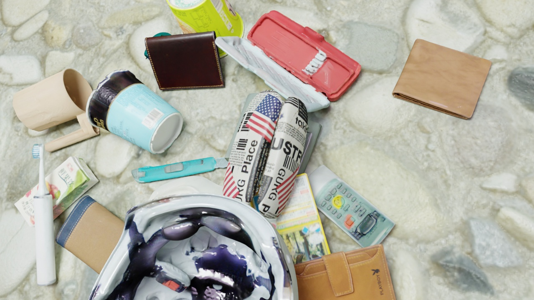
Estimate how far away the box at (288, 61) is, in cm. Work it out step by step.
Endpoints: (216, 40), (360, 71)
Real size: about 23.5 cm
Size in pixels = sqrt((360 - 216)^2 + (71 - 40)^2) = 147 px
Focal length: about 380 px
Distance = focal length * real size / size in pixels = 380 * 23.5 / 147 = 60.7 cm
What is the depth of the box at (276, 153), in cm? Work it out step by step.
Endpoints: (276, 97), (270, 218)
Real size: about 16.0 cm
Size in pixels = sqrt((276 - 270)^2 + (218 - 97)^2) = 121 px
Distance = focal length * real size / size in pixels = 380 * 16.0 / 121 = 50.2 cm
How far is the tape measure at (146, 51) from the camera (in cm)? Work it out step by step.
Endpoints: (168, 33), (146, 58)
Real size: about 6.2 cm
Size in pixels = sqrt((168 - 146)^2 + (58 - 33)^2) = 33 px
Distance = focal length * real size / size in pixels = 380 * 6.2 / 33 = 71.4 cm
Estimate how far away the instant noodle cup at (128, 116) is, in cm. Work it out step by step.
Endpoints: (97, 86), (170, 146)
Real size: about 15.4 cm
Size in pixels = sqrt((170 - 97)^2 + (146 - 86)^2) = 94 px
Distance = focal length * real size / size in pixels = 380 * 15.4 / 94 = 62.3 cm
